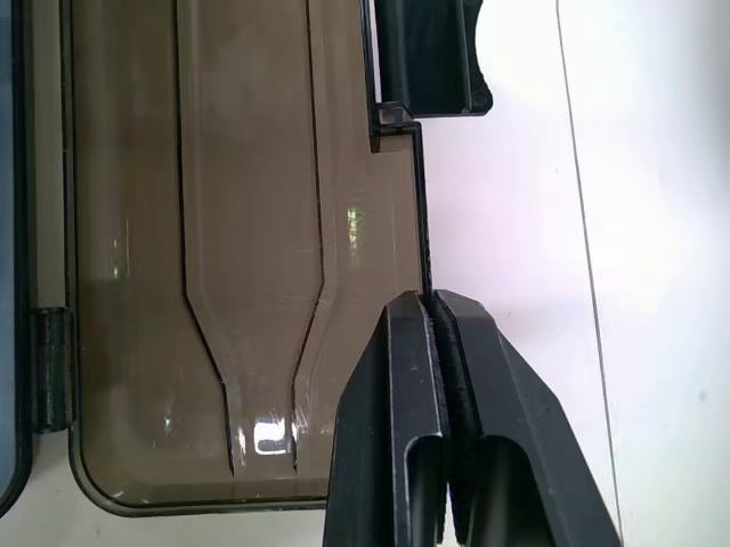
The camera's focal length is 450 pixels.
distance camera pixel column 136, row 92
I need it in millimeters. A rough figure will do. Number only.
133
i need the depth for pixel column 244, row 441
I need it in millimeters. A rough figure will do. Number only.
130
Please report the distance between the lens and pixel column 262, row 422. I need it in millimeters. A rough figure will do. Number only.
131
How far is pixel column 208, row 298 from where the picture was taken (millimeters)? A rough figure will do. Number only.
129
